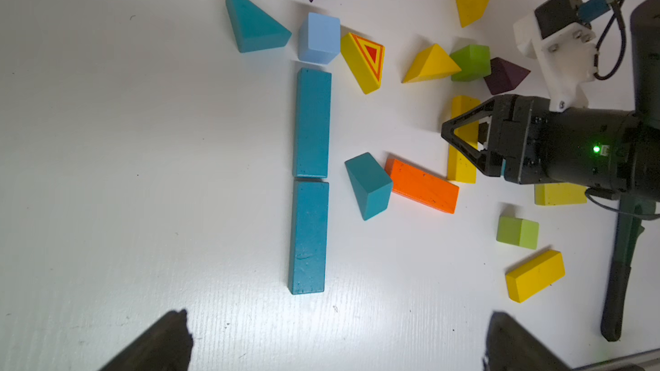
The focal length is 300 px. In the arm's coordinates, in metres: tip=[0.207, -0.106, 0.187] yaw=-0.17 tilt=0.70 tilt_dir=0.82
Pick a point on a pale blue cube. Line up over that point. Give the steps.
Pale blue cube: pixel (322, 29)
Going straight down, the gripper lands at: (250, 239)
Offset right in the image: about 0.050 m
Offset up in the image: about 0.166 m
Image right, in the arm's axes = (cos(yaw), sin(yaw)) = (cos(-0.17), sin(-0.17)) = (0.986, -0.169)
Image up, in the arm's axes = (-sin(yaw), cos(yaw)) = (0.169, 0.986)
Move = offset right * image right + offset up * image up = 0.050 * (0.986, -0.169) + 0.166 * (0.169, 0.986) = (0.077, 0.155) m
New position = tip + move = (0.207, -0.106) + (0.077, 0.155) = (0.284, 0.049) m
Length of the move = sqrt(0.077^2 + 0.155^2) = 0.173 m
Already lined up (within 0.02 m)? 0.173 >= 0.02, so no
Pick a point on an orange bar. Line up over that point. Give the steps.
Orange bar: pixel (415, 184)
Going straight down, the gripper lands at: (250, 239)
Offset right in the image: about 0.161 m
Offset up in the image: about 0.044 m
Image right, in the arm's axes = (cos(yaw), sin(yaw)) = (cos(-0.17), sin(-0.17)) = (0.986, -0.169)
Image up, in the arm's axes = (-sin(yaw), cos(yaw)) = (0.169, 0.986)
Move = offset right * image right + offset up * image up = 0.161 * (0.986, -0.169) + 0.044 * (0.169, 0.986) = (0.166, 0.016) m
New position = tip + move = (0.207, -0.106) + (0.166, 0.016) = (0.373, -0.090) m
Length of the move = sqrt(0.166^2 + 0.016^2) = 0.167 m
Already lined up (within 0.02 m)? 0.167 >= 0.02, so no
